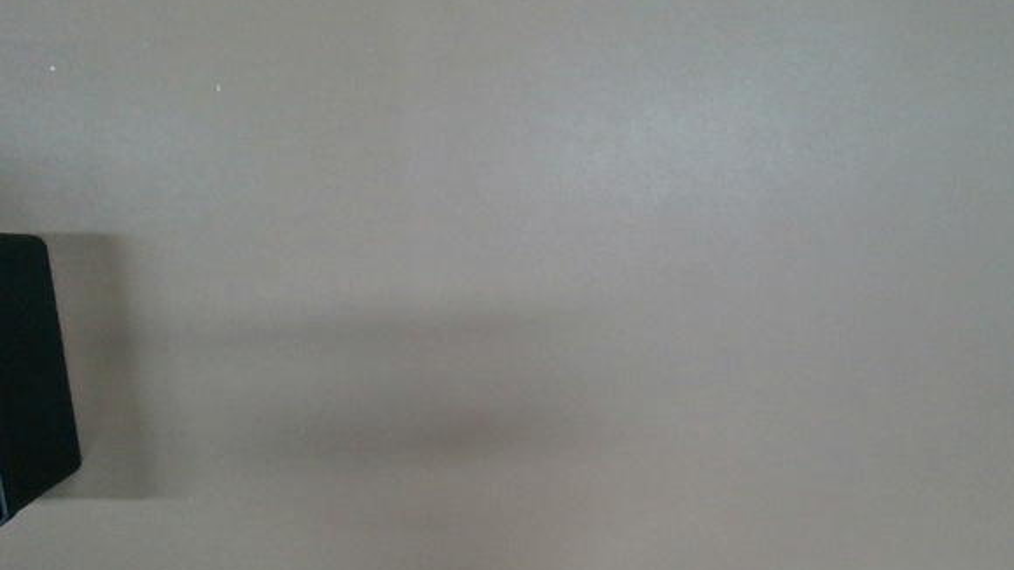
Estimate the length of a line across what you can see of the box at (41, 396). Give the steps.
True span ≈ 22.4 cm
Endpoints: (41, 238), (41, 495)
Span in the image = 495 − 238 = 257 px
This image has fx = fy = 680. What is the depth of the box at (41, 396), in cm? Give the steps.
Distance from the camera = focal length × true span / span in the image = 680 × 22.4 / 257 = 59.3 cm
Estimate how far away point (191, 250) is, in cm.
59.6
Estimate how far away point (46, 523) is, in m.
0.658
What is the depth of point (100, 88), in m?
0.565
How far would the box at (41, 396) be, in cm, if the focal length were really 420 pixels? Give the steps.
Distance from the camera = focal length × true span / span in the image = 420 × 22.4 / 257 = 36.6 cm
